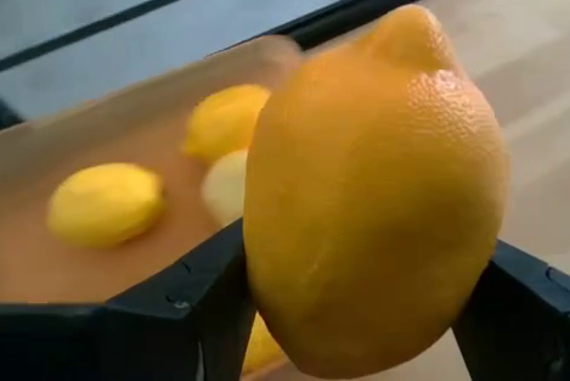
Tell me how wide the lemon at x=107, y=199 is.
6.5 cm
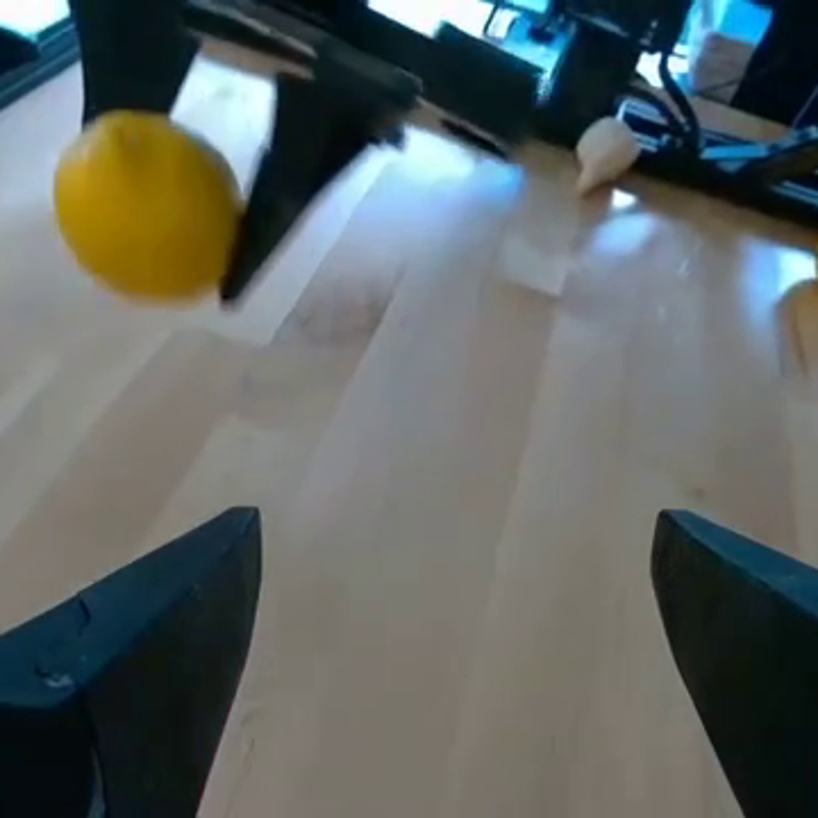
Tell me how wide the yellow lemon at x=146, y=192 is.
5.0 cm
